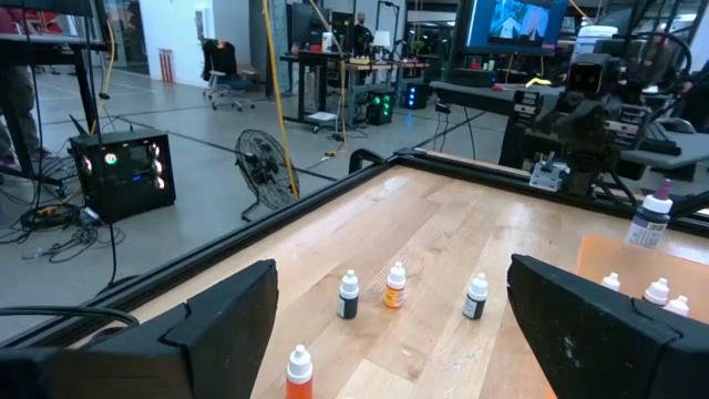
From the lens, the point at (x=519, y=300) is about 9.8 cm away.
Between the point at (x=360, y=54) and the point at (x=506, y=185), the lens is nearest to the point at (x=506, y=185).
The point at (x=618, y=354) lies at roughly 6.6 cm from the camera.
